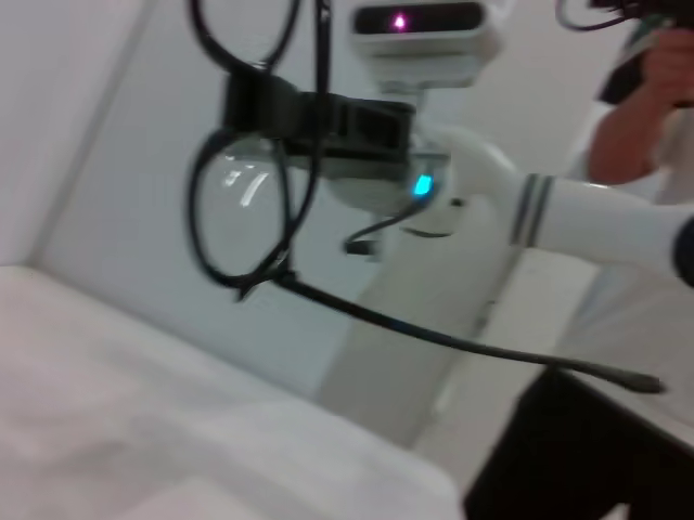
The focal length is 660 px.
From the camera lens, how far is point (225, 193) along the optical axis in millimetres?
818

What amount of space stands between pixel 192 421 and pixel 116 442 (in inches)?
4.21

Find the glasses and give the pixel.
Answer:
[284, 254]

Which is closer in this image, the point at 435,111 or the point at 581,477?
the point at 435,111

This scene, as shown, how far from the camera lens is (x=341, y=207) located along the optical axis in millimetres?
814

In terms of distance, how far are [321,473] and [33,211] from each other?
468 millimetres

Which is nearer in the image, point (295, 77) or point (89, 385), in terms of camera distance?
point (89, 385)

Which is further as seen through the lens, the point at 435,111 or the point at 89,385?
the point at 435,111

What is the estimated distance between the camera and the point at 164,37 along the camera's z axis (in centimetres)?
81.2

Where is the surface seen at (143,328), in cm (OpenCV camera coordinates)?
(-23.9, 7.8, 80.6)

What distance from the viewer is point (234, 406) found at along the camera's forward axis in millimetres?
695

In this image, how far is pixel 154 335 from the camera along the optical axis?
80.4cm

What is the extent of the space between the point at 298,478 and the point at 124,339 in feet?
0.885

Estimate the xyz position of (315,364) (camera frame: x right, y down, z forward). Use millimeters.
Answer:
(-32, 127, 833)

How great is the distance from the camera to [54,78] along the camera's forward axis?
2.323 ft

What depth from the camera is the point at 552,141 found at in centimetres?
85.9

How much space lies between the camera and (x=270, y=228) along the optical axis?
81.9 cm

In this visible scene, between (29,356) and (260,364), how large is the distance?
305 mm
